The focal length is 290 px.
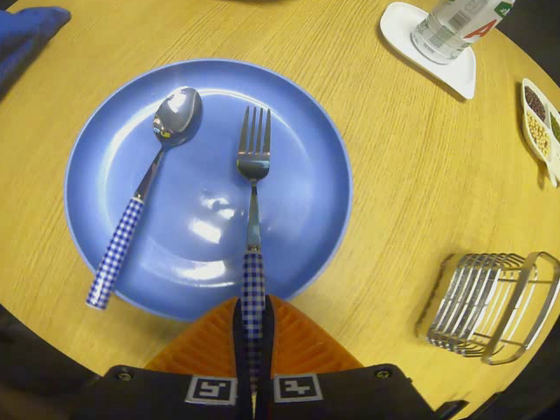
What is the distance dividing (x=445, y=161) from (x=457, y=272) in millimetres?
123

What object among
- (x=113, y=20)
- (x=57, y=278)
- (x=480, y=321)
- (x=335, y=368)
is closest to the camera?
(x=335, y=368)

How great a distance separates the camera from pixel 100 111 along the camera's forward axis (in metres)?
0.173

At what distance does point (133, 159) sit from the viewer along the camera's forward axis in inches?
7.77

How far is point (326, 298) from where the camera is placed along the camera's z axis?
0.219m

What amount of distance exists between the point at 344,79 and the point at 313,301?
23.0 centimetres

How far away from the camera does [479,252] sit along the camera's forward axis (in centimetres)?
24.3

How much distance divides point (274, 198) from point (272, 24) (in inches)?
8.52

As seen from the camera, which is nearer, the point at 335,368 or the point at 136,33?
the point at 335,368

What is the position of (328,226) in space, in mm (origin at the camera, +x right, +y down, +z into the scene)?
(34, 14, 201)

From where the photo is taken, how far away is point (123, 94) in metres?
0.180

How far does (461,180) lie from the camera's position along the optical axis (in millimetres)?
248

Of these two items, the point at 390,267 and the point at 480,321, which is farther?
the point at 390,267

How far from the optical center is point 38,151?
0.193m

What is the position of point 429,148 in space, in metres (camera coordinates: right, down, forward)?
(0.147, -0.065, 0.246)

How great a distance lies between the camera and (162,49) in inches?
8.75

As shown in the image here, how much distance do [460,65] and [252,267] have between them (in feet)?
1.222
